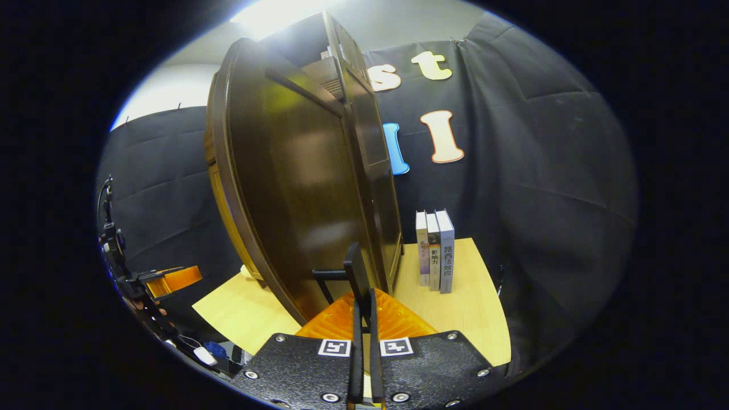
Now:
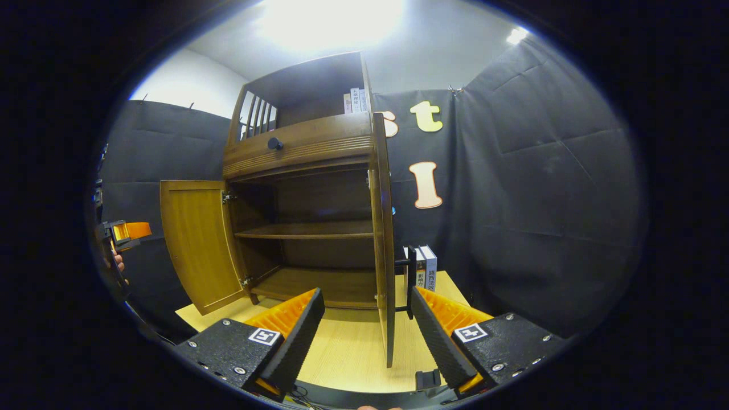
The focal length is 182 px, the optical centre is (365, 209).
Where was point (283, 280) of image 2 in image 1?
hidden
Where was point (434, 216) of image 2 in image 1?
[455, 171]
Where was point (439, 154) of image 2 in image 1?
[454, 101]
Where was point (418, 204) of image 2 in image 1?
[435, 158]
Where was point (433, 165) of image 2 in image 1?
[448, 114]
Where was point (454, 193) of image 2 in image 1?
[476, 144]
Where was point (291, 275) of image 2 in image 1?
hidden
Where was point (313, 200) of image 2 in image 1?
hidden
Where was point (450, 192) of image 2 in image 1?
[472, 143]
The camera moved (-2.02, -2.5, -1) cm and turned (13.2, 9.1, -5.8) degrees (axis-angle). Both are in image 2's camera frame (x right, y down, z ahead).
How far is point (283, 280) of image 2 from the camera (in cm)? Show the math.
In image 1: hidden, so can't triangulate
Depth by eye ≈ 67.7 cm
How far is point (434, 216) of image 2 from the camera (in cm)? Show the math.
In image 1: (455, 171)
Lens distortion: too large to triangulate
Depth by eye ≈ 86.7 cm
